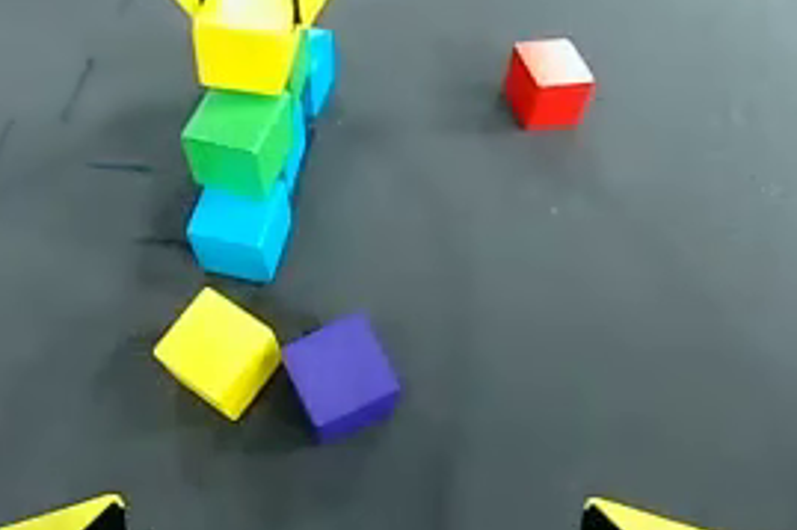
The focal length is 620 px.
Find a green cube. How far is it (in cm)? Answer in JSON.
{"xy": [241, 134], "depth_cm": 20.6}
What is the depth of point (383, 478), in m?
0.212
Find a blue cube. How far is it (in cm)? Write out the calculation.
Pixel: (241, 235)
Opposite edges: (236, 195), (245, 280)
Span in pixels = √((245 - 236)² + (280 - 195)²) = 85 px
Physical span ≈ 3.3 cm
Depth = focal length · physical span / span in pixels = 620 · 3.3 / 85 = 24.1 cm
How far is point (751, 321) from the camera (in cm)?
23.5
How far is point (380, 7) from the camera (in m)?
0.322
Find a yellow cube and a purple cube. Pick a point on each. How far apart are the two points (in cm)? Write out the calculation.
Yellow cube: at (220, 353), depth ≈ 20.3 cm
Purple cube: at (345, 383), depth ≈ 19.8 cm
Offset in the image plane ≈ 4.2 cm
Depth offset = 20.3 - 19.8 = 0.5 cm
Straight-line distance = √(offset in the image plane² + depth offset²) = √(4.2² + 0.5²) = 4.2 cm
